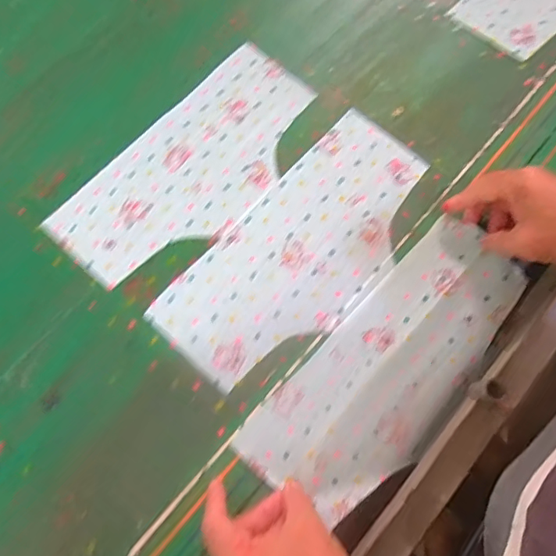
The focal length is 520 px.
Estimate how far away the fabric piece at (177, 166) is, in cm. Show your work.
Opposite edges: (86, 271), (300, 80)
Real size ≈ 32.8 cm
Size in the image = √((300 − 86)² + (271 − 80)²) = 287 px
Distance from the camera = focal length × real size / size in the image = 520 × 32.8 / 287 = 59.4 cm
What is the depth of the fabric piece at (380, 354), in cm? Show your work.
Opposite edges: (499, 256), (278, 485)
Real size ≈ 31.4 cm
Size in the image = √((499 − 278)² + (485 − 256)²) = 318 px
Distance from the camera = focal length × real size / size in the image = 520 × 31.4 / 318 = 51.3 cm
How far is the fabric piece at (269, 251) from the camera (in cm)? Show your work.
Opposite edges: (193, 366), (413, 151)
Real size ≈ 32.9 cm
Size in the image = √((413 − 193)² + (366 − 151)²) = 308 px
Distance from the camera = focal length × real size / size in the image = 520 × 32.9 / 308 = 55.5 cm
